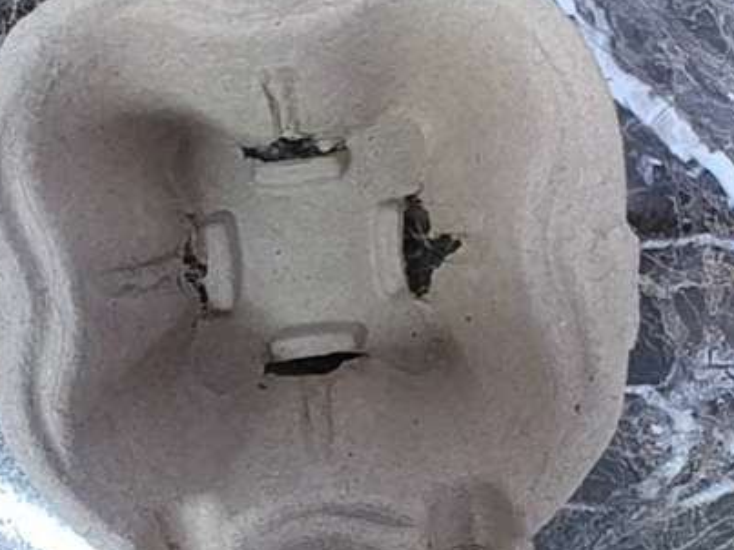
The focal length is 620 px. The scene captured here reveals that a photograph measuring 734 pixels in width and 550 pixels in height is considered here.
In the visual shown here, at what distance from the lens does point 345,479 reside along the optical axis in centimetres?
9.8

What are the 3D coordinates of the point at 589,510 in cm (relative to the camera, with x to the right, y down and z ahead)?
(5.5, 5.8, 14.0)

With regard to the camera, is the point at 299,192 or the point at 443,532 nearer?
the point at 443,532

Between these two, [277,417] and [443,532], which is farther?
[277,417]

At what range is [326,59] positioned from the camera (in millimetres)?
98

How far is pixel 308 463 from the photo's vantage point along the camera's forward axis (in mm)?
103

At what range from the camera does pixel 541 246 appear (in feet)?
0.30

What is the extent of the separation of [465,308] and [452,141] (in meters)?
0.03

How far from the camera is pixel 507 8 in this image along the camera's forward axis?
0.289ft

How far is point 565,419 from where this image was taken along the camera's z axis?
0.09 meters

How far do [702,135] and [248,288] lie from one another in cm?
11.2

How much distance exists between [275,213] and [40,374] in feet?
0.20

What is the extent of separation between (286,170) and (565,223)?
0.196ft

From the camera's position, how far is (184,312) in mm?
123

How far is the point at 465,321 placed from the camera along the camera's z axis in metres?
0.12

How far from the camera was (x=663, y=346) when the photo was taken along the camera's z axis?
0.14 meters

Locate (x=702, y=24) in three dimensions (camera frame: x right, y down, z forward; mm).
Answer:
(83, -63, 132)

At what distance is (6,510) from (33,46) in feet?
0.38

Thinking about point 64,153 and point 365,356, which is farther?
point 365,356

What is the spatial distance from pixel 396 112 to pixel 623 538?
0.12 meters

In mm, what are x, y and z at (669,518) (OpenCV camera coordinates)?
(79, 63, 142)
